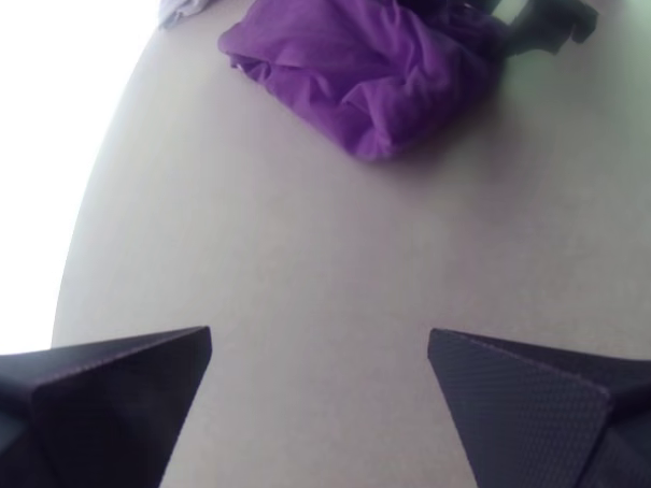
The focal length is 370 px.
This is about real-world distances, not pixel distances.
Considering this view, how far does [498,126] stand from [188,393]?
26.0 cm

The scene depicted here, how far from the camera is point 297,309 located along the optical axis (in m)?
0.262

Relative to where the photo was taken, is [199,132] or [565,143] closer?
[565,143]

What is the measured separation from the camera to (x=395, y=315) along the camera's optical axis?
0.767 ft

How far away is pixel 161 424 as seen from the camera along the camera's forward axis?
0.077 meters

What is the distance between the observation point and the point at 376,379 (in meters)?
0.225

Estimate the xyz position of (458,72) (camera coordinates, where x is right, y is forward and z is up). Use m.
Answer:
(0.095, 0.231, 0.121)

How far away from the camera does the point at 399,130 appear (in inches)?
9.37

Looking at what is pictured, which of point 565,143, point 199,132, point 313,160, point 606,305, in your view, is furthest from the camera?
point 199,132

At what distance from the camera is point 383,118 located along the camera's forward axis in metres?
0.235

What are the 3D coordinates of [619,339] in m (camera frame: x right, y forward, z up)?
(0.181, 0.171, -0.058)

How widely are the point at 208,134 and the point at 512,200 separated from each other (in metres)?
0.296

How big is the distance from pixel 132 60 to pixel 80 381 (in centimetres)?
65.7

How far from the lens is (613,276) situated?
0.601 feet

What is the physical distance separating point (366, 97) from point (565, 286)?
18.4 centimetres

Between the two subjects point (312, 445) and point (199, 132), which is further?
point (199, 132)

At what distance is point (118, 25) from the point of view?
558mm

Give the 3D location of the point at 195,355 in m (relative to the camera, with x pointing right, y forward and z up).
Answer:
(-0.037, 0.097, -0.031)

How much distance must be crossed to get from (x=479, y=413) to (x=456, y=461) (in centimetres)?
14.8

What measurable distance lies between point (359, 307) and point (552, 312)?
12.6 centimetres

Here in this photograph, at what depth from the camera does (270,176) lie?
0.311 meters

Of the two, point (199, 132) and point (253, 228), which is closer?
point (253, 228)

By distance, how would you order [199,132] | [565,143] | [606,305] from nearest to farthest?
[606,305] → [565,143] → [199,132]
